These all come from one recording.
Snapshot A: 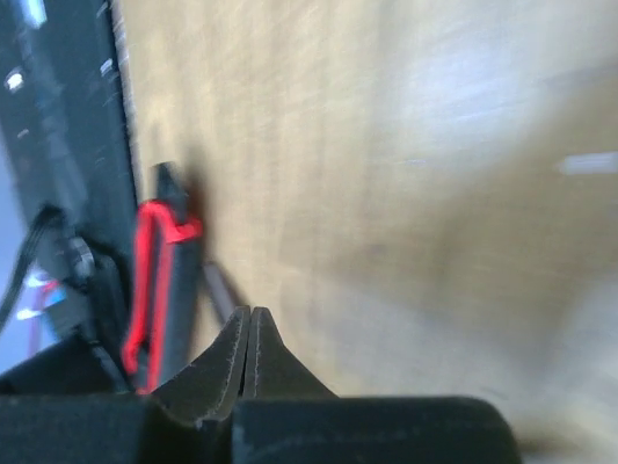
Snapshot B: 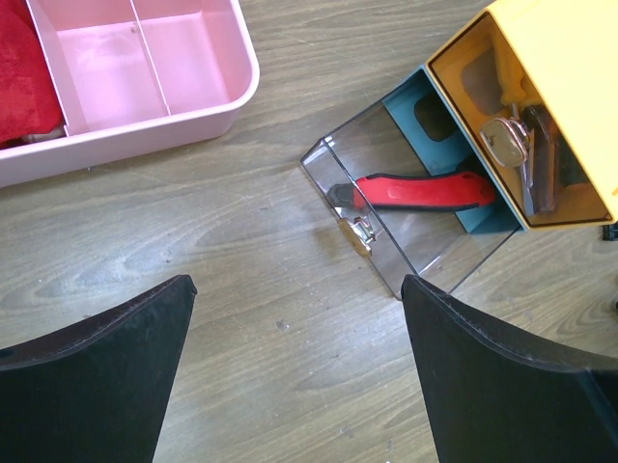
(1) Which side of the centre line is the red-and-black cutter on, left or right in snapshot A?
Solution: left
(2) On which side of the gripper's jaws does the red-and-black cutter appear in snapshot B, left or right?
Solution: right
